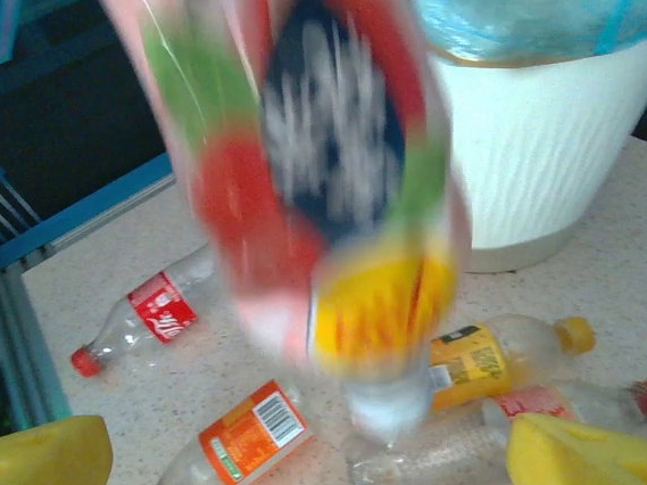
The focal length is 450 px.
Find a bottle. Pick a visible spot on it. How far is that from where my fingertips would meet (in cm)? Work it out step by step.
Where the fingertips would meet: at (307, 437), depth ≈ 9.3 cm
Bottle: at (166, 304), depth ≈ 44.3 cm
Ahead = object depth − fingertip depth = 44.3 − 9.3 = 35.0 cm
Right of the fingertips ≈ -13.5 cm
Down from the fingertips ≈ -0.2 cm
Total distance = √(ahead² + right² + down²) = √(35.0² + (-13.5)² + (-0.2)²) = 37.5 cm
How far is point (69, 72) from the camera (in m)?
0.579
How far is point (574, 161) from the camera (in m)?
0.337
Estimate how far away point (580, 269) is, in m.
0.439
